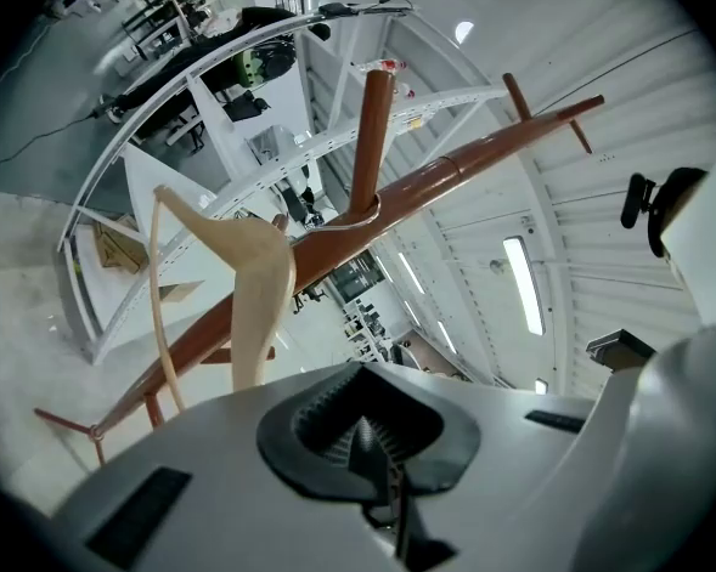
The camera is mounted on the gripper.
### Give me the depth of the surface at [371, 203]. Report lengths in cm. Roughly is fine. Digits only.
14

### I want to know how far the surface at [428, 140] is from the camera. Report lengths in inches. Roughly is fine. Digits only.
31

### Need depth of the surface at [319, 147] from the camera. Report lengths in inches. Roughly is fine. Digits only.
13

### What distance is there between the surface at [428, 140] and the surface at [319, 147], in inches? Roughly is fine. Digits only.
32

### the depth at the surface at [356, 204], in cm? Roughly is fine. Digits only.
14

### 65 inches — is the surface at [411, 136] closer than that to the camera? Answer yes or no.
Yes.

